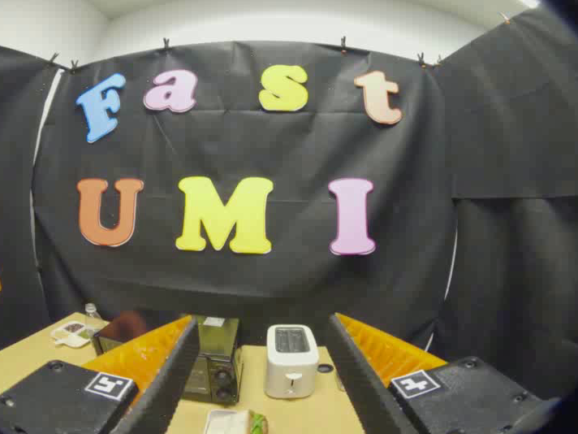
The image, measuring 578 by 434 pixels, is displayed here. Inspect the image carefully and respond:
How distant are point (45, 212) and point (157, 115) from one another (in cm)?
75.8

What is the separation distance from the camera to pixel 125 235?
2.844 feet

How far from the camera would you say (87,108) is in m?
0.842

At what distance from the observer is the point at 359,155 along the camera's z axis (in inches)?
36.83

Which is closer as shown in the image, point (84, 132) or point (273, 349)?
point (273, 349)

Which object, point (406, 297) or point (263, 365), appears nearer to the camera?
point (263, 365)

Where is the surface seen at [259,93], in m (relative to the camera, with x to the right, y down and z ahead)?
(-0.104, -0.564, 0.930)

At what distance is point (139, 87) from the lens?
2.924 ft

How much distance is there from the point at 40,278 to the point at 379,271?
1.564 m

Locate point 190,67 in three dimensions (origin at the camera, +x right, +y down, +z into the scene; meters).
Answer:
(-0.410, -0.758, 0.915)

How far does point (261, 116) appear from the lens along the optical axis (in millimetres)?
928

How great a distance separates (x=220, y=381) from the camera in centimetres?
45.2

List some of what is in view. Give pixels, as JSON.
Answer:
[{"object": "sandwich", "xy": [235, 431]}]

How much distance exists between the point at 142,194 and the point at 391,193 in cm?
94.7

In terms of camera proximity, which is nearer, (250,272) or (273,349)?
(273,349)

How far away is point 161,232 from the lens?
0.884 metres

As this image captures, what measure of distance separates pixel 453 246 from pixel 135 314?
3.817ft

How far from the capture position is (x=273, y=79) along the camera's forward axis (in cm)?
93.7
